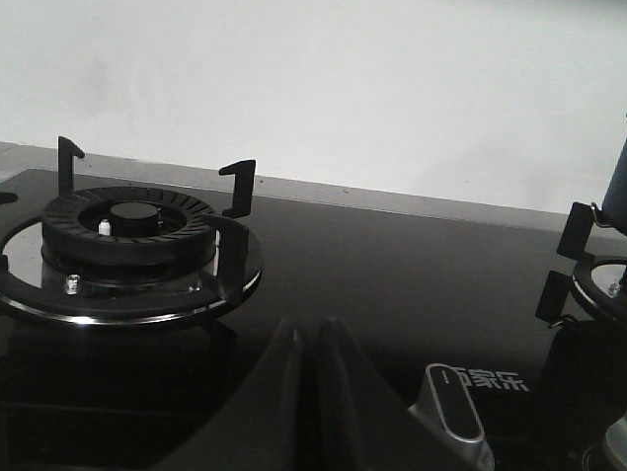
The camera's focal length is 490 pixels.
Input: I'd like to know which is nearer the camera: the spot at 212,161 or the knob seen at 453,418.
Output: the knob seen at 453,418
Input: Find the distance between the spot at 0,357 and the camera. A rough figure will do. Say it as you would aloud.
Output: twenty-four centimetres
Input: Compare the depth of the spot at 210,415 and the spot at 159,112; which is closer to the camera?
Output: the spot at 210,415
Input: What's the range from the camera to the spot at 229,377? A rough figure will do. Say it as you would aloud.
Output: twenty-five centimetres
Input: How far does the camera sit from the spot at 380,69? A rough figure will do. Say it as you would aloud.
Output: fifty-six centimetres
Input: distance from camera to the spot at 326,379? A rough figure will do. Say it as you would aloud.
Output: ten centimetres
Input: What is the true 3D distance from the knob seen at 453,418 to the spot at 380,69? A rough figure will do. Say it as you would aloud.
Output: forty-six centimetres
